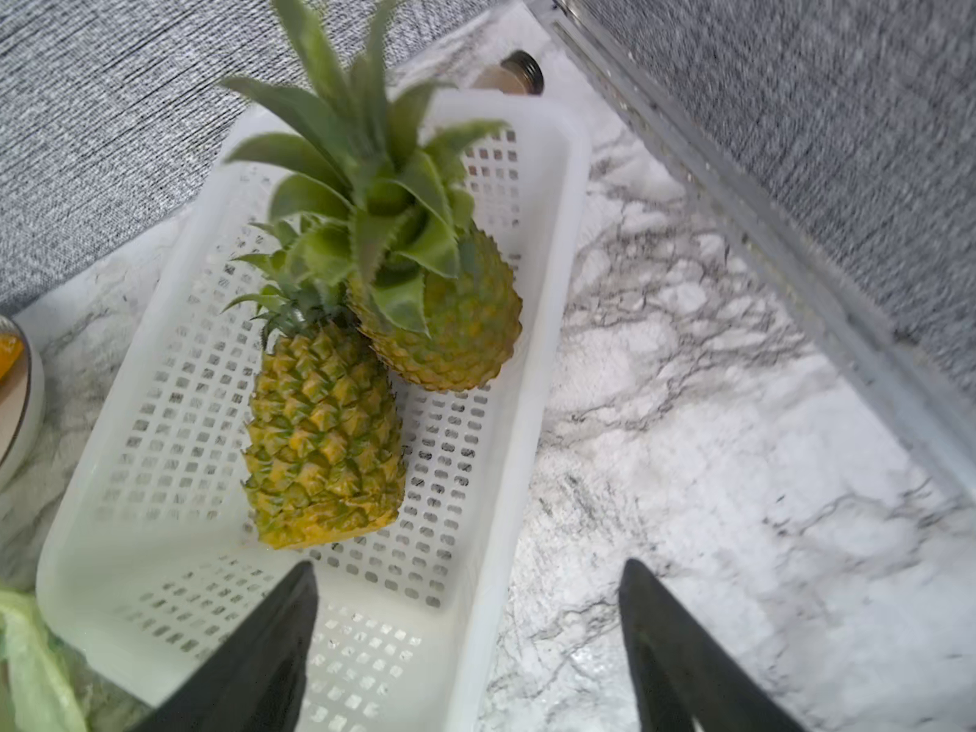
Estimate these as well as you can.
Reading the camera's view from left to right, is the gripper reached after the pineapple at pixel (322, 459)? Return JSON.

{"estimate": "yes"}

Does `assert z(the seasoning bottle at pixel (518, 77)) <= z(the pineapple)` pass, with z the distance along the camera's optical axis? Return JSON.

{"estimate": "no"}

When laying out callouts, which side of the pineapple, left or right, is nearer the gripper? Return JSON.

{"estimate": "right"}

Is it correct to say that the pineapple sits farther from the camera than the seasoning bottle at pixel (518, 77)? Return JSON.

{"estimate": "no"}

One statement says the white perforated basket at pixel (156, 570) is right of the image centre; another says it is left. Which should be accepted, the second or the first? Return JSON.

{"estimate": "the second"}

